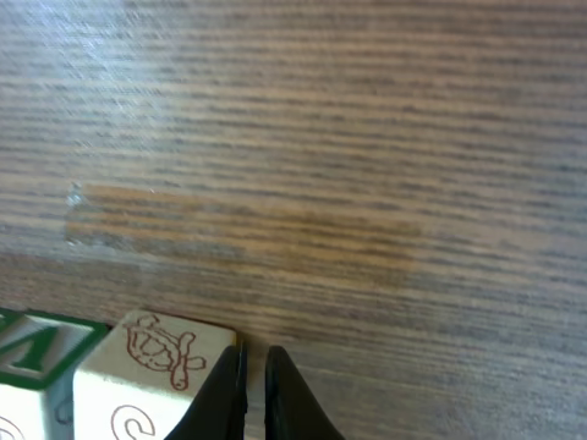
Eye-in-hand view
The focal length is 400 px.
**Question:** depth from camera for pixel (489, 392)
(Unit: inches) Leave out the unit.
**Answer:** 4.1

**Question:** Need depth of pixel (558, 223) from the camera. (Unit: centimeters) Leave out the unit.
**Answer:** 9.2

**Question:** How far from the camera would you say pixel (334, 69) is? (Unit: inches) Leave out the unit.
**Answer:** 3.4

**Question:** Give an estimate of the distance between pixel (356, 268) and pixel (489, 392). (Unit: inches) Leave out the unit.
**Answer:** 1.9

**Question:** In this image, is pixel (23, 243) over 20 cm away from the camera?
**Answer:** No

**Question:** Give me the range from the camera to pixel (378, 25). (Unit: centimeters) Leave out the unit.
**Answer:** 8.4

